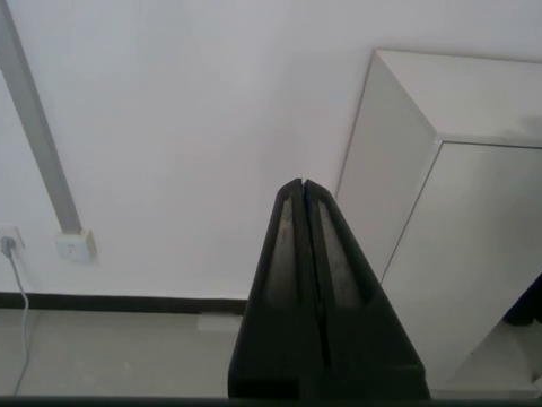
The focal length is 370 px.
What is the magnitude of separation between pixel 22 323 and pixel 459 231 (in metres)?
1.116

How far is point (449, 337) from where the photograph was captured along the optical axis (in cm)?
67.9

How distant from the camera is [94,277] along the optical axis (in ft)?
3.191

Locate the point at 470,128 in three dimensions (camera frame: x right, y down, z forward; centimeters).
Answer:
(22.0, -8.3, 40.6)

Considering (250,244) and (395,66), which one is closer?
(395,66)

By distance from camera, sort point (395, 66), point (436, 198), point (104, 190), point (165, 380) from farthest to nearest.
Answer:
point (165, 380), point (104, 190), point (395, 66), point (436, 198)

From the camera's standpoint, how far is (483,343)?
946 mm

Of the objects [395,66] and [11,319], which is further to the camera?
[11,319]

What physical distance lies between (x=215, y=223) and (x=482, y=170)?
58.5 cm

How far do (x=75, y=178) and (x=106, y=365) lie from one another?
0.518 m

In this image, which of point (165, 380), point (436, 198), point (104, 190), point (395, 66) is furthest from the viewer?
point (165, 380)

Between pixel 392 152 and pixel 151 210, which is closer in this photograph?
pixel 392 152

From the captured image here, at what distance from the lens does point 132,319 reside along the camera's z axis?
41.28 inches

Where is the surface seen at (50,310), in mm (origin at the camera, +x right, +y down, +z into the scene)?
(-629, 304, 1046)

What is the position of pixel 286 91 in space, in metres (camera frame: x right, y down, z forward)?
(0.027, -0.202, 0.665)

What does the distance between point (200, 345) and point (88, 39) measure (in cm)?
78.5

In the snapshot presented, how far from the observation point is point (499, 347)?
95.1 centimetres

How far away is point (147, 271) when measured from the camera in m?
0.966

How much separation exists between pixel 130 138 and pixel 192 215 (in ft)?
0.723

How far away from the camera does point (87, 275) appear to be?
965mm

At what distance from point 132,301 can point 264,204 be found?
0.504 meters

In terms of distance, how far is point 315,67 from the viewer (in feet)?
2.102

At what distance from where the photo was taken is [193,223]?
2.818 feet
